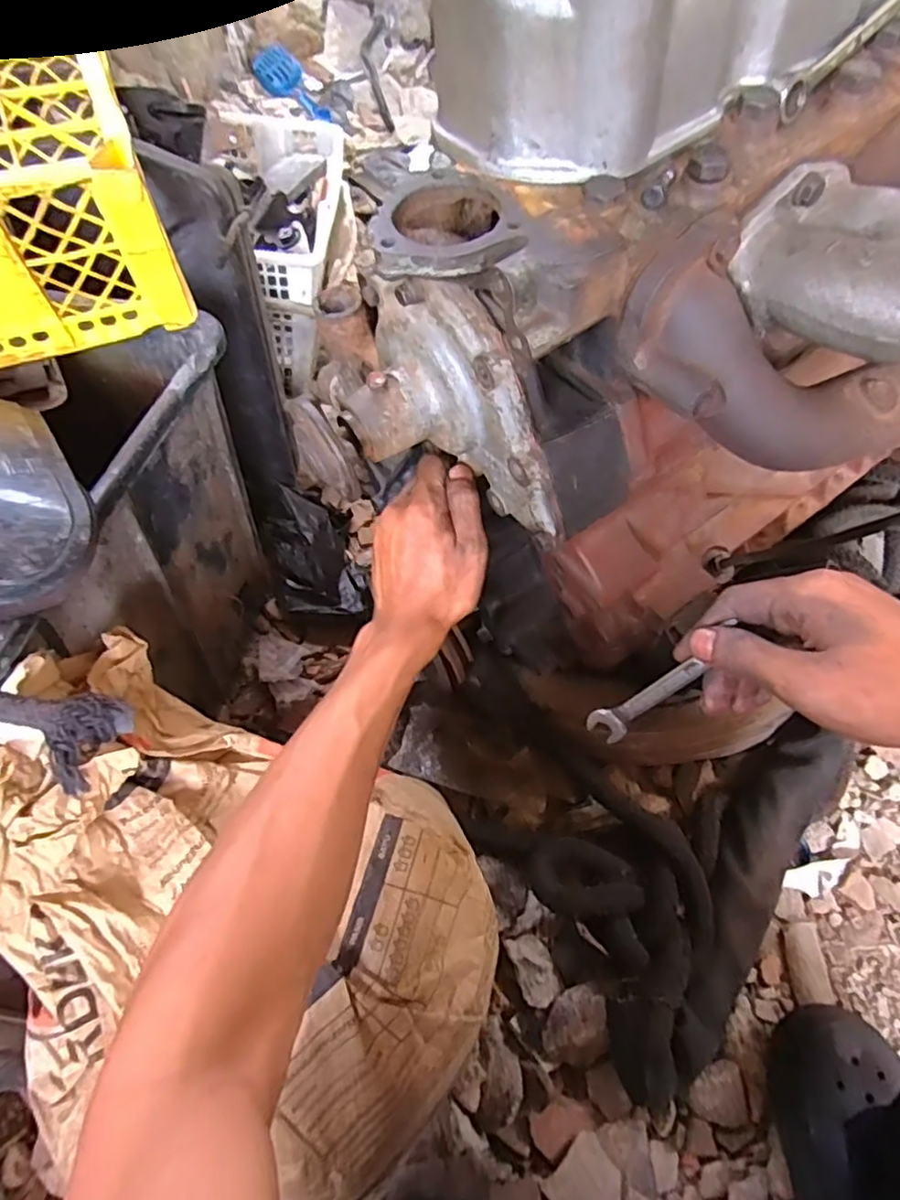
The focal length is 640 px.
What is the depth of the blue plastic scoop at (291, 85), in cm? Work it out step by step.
Opposite edges: (271, 46), (328, 122)
Actual span: about 22.2 cm
Span in the image = sqrt((328 - 271)^2 + (122 - 46)^2) = 95 px
Distance = focal length * actual span / span in the image = 640 * 22.2 / 95 = 149.6 cm
